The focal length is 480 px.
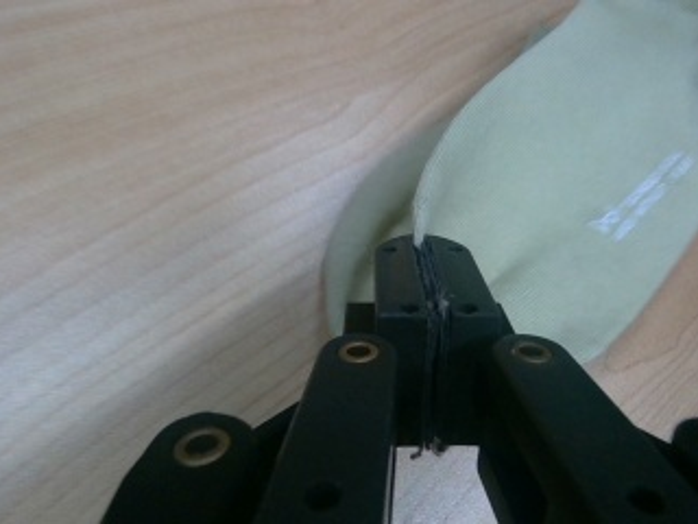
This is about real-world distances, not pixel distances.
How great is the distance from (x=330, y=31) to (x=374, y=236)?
0.09m

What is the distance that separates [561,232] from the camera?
0.16m

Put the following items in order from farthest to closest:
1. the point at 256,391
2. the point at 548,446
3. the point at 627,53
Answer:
the point at 627,53
the point at 256,391
the point at 548,446

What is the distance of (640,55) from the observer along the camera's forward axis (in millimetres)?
177

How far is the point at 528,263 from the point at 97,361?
0.431 ft

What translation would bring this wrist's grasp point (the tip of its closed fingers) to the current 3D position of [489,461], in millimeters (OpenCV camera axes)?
(7, 25, -37)

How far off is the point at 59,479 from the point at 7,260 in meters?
0.06

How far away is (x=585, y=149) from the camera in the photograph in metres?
0.17

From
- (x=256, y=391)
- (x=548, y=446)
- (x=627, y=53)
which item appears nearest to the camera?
(x=548, y=446)

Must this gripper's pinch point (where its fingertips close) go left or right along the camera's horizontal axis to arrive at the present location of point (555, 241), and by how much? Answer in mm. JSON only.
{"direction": "right", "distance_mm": 57}

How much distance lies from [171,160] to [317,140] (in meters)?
0.05

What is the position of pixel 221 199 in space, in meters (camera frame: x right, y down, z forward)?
(-0.039, -0.019, 0.149)

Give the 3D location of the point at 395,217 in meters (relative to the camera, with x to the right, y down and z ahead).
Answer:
(0.016, -0.015, 0.160)

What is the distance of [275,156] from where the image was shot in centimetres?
16.0

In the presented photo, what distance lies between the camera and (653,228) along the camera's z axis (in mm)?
179

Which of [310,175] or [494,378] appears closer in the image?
[494,378]

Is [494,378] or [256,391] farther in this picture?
[256,391]

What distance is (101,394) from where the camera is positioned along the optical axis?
0.12 m

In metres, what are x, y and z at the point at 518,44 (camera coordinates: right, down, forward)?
(0.077, -0.099, 0.212)

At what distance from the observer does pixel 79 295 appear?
12.8cm

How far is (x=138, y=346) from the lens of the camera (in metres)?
0.13

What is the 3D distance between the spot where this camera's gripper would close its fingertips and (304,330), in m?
0.04

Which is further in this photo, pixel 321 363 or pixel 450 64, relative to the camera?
pixel 450 64

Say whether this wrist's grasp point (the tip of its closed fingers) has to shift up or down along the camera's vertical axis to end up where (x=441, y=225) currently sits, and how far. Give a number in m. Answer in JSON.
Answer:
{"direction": "up", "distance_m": 0.018}

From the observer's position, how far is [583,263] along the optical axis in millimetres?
164

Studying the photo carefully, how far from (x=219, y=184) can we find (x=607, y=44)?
15.3cm

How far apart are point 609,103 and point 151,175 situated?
165 millimetres
